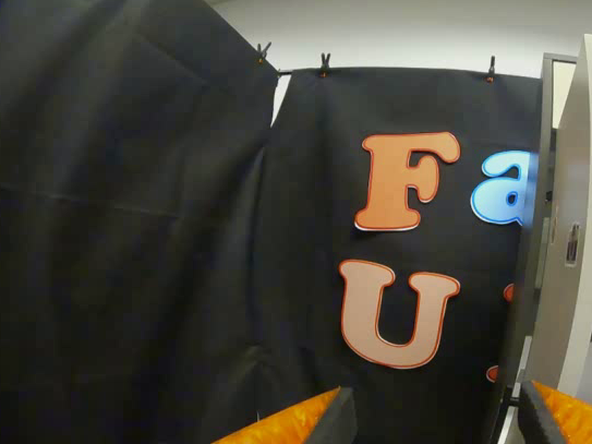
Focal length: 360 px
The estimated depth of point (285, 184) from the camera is 100.4 centimeters.
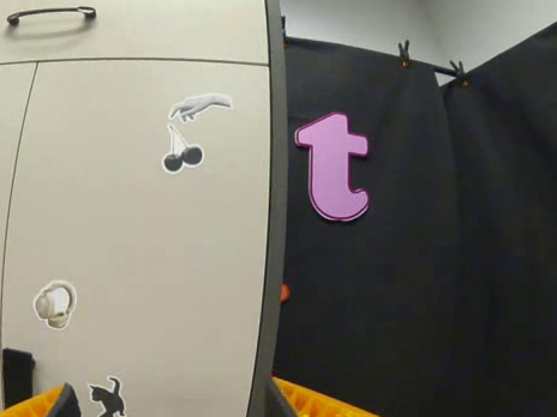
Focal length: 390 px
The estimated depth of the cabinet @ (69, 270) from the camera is 29.4 centimeters.
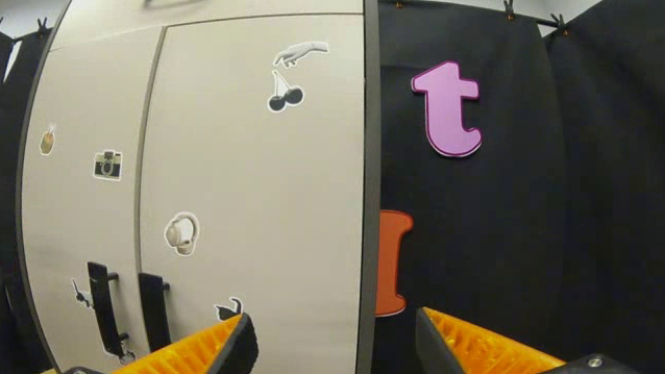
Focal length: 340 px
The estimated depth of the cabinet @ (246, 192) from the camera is 31.9 centimeters.
